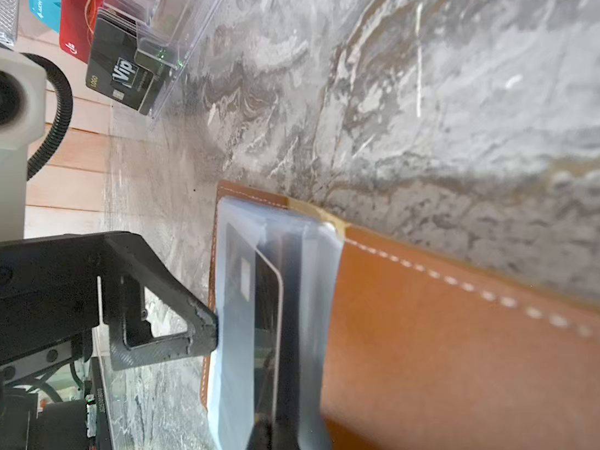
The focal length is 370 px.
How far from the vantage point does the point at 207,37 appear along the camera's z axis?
218 millimetres

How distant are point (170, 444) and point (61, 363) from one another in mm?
89

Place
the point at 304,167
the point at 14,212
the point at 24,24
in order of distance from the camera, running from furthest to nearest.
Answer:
the point at 24,24 → the point at 14,212 → the point at 304,167

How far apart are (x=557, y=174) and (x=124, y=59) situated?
287mm

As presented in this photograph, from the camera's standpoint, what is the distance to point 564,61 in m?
0.068

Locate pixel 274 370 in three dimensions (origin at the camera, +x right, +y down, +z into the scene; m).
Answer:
(-0.007, 0.035, 0.095)

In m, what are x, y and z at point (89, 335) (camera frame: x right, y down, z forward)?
(-0.114, 0.056, 0.189)

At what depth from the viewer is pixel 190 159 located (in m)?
0.227

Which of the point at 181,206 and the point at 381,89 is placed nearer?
the point at 381,89

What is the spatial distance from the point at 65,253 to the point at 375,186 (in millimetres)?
145

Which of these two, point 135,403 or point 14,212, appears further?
point 135,403

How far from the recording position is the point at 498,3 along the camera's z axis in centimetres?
7.8

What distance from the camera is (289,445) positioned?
0.263 ft

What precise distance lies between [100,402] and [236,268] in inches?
16.96

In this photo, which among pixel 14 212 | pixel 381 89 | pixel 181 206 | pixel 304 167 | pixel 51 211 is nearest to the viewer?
pixel 381 89

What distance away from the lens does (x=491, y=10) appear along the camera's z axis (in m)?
0.079

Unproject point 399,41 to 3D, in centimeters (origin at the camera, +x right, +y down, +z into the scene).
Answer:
(2.5, -4.4, 9.7)

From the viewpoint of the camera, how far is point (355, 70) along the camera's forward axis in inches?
4.33

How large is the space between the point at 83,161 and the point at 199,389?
0.597 meters

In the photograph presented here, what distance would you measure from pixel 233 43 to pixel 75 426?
45.0cm

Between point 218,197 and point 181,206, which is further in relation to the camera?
point 181,206

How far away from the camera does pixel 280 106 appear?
144 mm

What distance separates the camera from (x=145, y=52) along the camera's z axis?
241 mm
